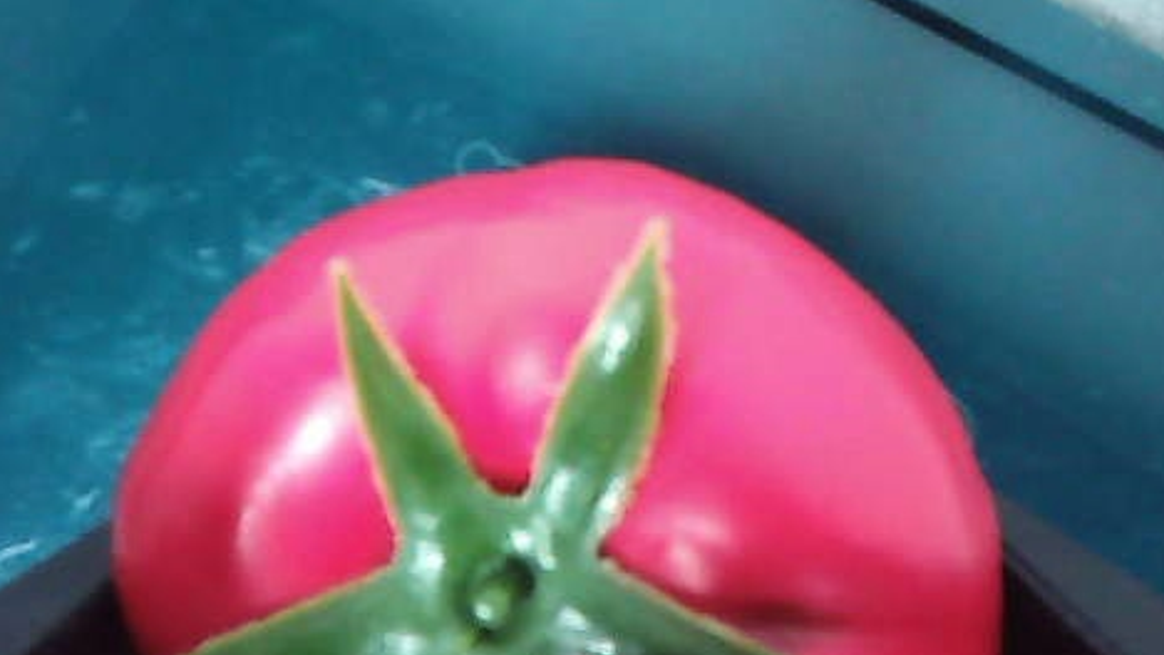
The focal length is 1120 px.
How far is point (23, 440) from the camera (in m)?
0.158
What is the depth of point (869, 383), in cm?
9.0
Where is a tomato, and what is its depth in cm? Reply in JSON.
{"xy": [802, 502], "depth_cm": 8.5}
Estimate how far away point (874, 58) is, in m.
0.162
